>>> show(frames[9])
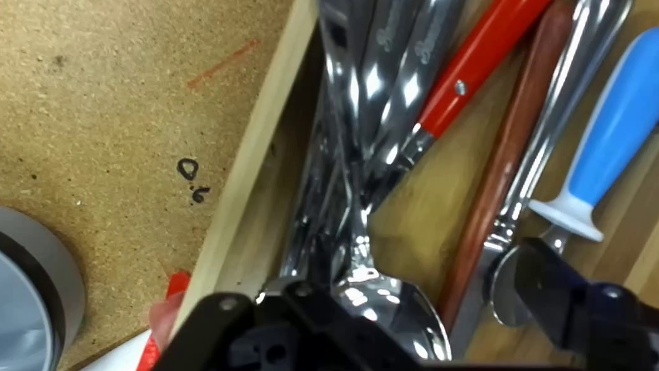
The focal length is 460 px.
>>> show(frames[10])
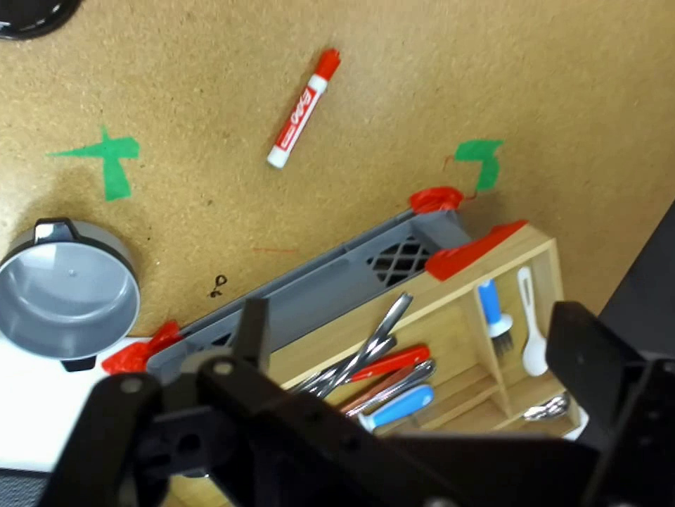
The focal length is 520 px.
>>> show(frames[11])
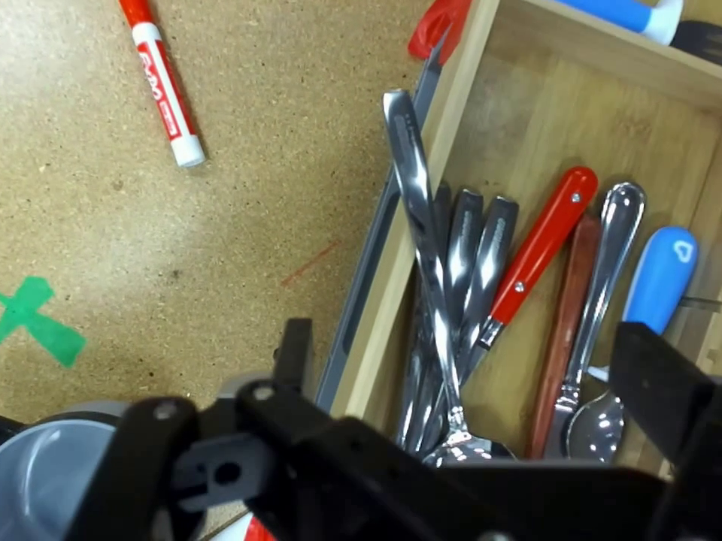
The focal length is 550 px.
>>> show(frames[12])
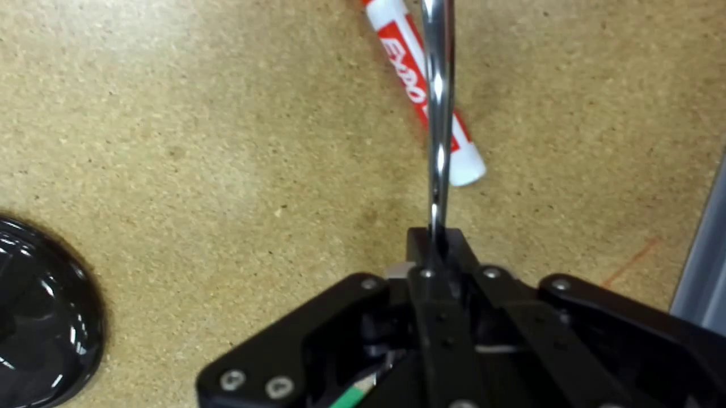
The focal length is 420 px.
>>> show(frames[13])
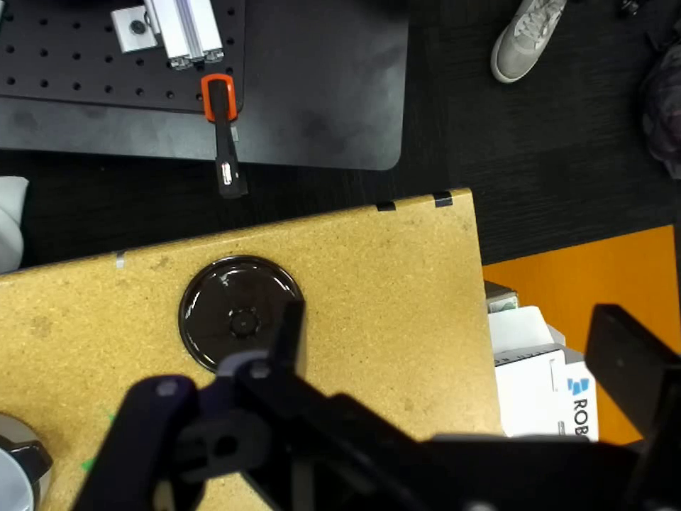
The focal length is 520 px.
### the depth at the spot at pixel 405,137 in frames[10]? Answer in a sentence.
I'd estimate 0.562 m.

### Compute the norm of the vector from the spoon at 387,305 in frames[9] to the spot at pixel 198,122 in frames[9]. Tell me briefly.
Around 0.183 m.

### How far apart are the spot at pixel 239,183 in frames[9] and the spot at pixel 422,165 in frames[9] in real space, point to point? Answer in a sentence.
They're about 0.072 m apart.

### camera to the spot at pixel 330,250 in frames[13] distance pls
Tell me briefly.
Roughly 0.521 m.

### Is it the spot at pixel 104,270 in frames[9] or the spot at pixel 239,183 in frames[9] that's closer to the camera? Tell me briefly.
Closer: the spot at pixel 239,183 in frames[9]

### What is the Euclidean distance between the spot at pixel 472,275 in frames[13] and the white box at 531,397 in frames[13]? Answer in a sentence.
It's about 0.293 m.

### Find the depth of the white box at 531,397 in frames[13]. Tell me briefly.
0.741 m, roughly.

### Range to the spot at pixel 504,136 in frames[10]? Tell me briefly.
Somewhere near 0.610 m.

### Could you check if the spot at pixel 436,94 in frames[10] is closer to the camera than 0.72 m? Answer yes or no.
Yes.

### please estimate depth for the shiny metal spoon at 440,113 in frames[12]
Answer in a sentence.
It's 0.133 m away.

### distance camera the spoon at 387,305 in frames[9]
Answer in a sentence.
The depth is 0.156 m.

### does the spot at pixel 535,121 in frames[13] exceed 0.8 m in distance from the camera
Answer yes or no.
Yes.

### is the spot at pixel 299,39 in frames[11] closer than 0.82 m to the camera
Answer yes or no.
Yes.

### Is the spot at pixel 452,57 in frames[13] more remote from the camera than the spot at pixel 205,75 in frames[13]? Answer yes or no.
Yes.

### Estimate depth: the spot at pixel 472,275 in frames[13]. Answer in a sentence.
It's 0.554 m away.

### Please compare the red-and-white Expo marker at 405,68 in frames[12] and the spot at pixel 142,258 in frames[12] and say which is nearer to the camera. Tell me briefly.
The red-and-white Expo marker at 405,68 in frames[12], it seems.

